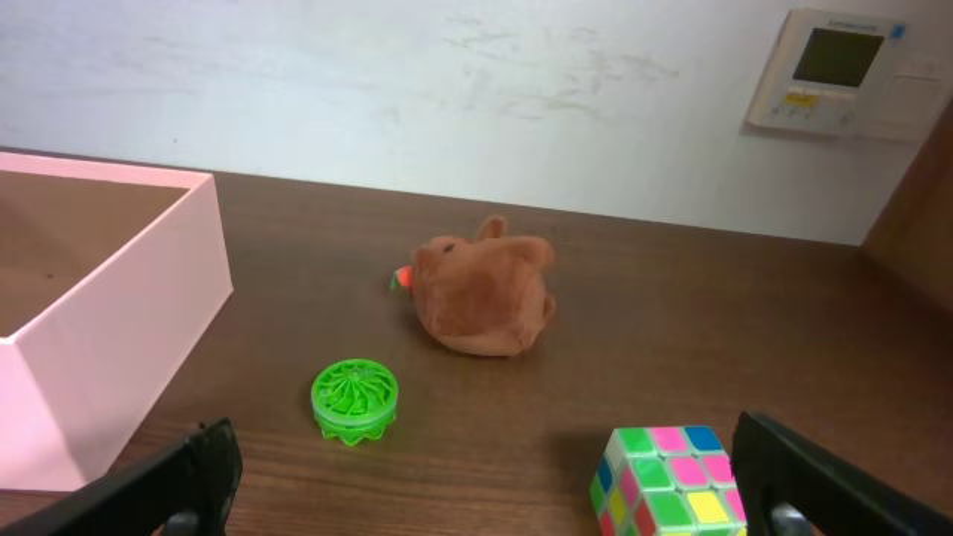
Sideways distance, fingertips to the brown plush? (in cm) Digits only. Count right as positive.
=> 0.7
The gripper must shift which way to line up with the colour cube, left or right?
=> right
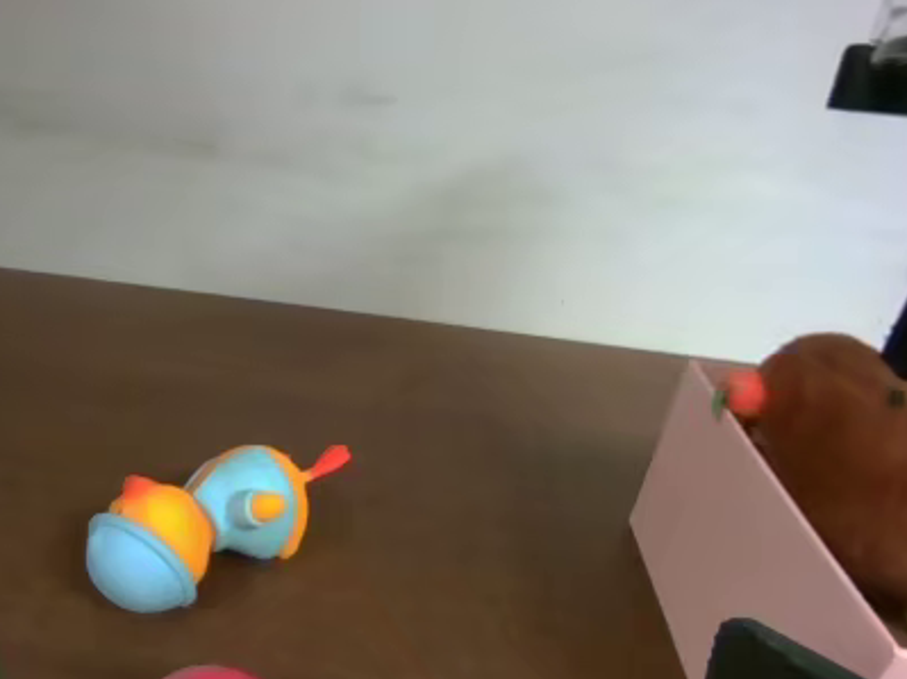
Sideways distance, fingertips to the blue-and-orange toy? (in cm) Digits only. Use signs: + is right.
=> -5.5
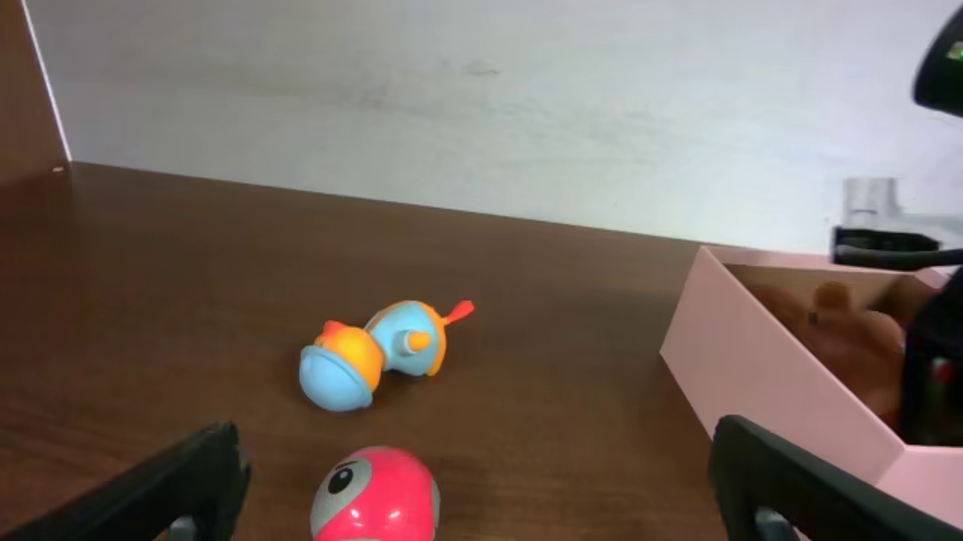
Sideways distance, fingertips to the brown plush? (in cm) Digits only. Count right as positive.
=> 24.4
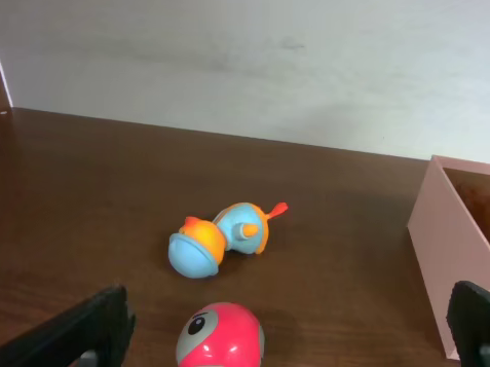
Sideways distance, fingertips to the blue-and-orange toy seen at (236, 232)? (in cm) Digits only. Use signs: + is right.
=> -5.5
